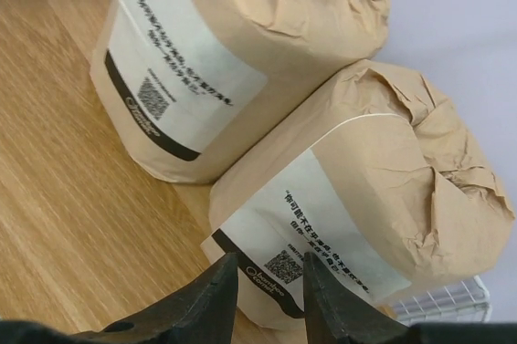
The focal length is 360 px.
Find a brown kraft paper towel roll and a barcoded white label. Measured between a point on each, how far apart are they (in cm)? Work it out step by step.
Brown kraft paper towel roll: pixel (373, 180), depth ~ 11.3 cm
Barcoded white label: pixel (184, 87), depth ~ 13.7 cm
Gap across the image ~ 7.6 cm
Depth gap = 13.7 - 11.3 = 2.4 cm
Straight-line distance = sqrt(gap across the image**2 + depth gap**2) = sqrt(7.6**2 + 2.4**2) = 8.0 cm
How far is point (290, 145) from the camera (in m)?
0.13
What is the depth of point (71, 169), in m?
0.17
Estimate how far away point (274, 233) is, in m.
0.14
